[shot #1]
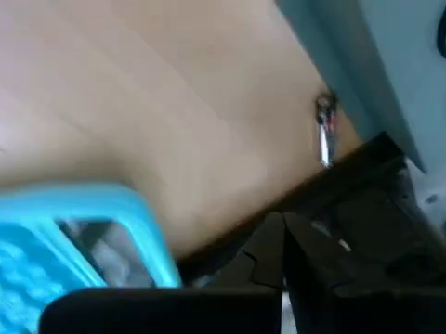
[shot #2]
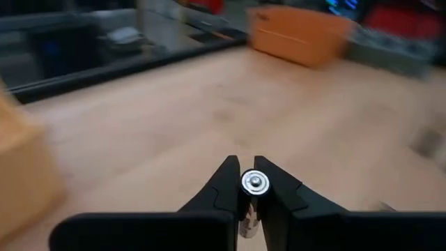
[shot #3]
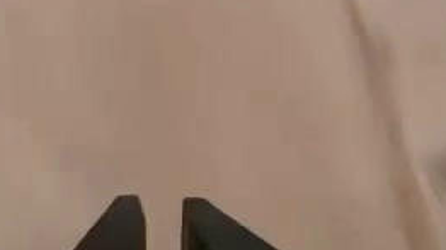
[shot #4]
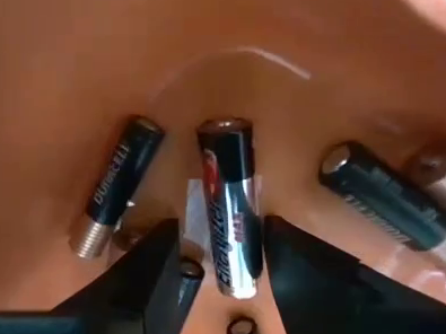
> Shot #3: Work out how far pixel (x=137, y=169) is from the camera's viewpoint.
about 15.3cm
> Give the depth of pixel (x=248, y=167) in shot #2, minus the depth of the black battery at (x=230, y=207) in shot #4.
14.0cm
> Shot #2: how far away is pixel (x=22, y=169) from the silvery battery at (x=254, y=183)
about 16.1cm
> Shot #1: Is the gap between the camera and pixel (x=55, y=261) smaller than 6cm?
no
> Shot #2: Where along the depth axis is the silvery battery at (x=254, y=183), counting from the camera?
about 7.9cm
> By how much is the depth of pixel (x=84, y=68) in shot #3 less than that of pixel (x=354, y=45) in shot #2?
33.9cm
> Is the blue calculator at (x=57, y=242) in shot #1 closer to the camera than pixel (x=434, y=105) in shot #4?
no
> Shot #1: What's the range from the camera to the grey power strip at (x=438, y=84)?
about 10.2cm
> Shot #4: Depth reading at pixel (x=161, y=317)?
about 7.8cm
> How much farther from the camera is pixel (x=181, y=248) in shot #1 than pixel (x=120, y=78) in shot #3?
5.4cm
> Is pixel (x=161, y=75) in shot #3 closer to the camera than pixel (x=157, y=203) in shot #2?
yes
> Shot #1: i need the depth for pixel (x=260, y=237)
about 7.9cm
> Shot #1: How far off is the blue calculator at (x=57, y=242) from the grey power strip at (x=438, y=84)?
about 17.8cm
